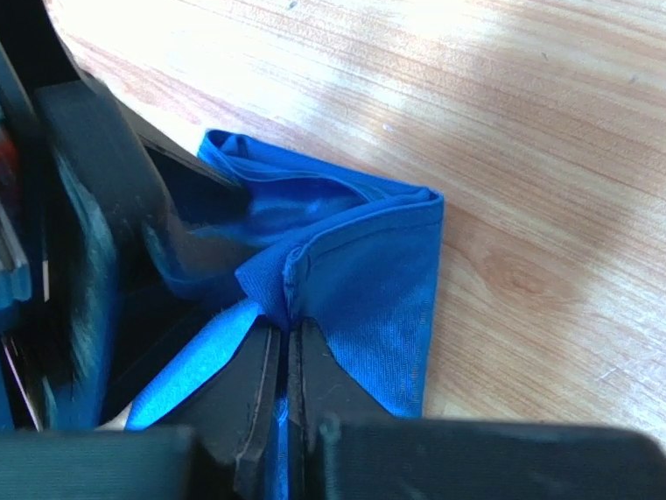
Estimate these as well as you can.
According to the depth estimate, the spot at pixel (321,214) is 17.6 cm from the camera.
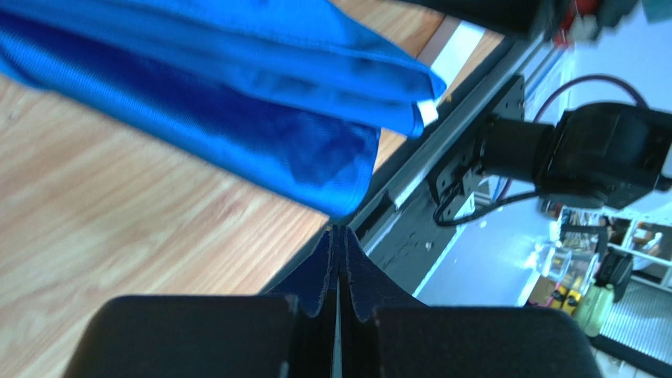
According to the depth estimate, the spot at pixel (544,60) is 45.7 cm from the camera.
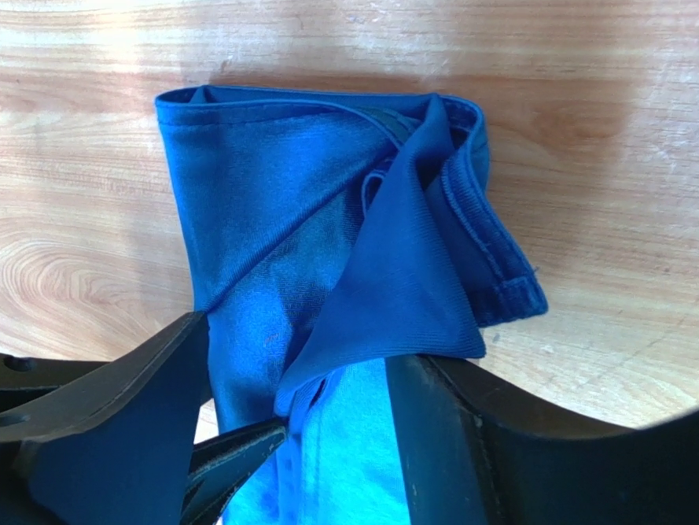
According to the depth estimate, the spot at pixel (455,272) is 12.3 cm from the camera.
